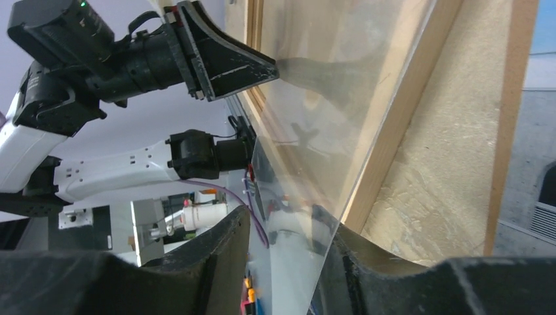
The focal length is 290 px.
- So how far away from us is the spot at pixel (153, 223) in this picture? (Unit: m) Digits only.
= 1.117
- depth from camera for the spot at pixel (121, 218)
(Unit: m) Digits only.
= 1.123
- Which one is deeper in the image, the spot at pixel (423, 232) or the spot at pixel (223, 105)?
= spot at pixel (223, 105)
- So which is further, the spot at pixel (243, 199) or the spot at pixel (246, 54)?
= spot at pixel (243, 199)
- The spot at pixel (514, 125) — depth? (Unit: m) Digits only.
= 0.109
